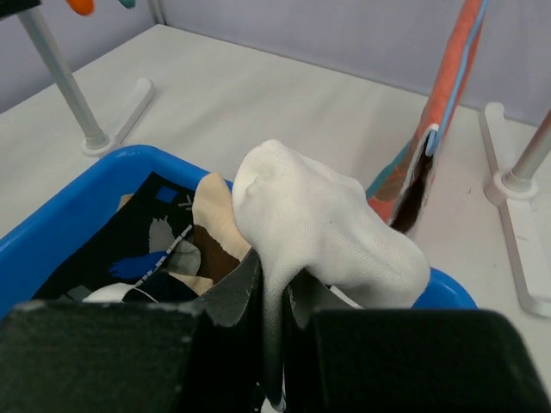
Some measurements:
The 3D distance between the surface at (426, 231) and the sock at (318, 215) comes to 38 cm.
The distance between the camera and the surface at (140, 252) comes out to 31 cm.
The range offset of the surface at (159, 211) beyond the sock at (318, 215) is 23 cm.
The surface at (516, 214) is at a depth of 43 cm.
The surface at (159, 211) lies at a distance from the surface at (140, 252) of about 5 cm.
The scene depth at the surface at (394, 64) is 65 cm.
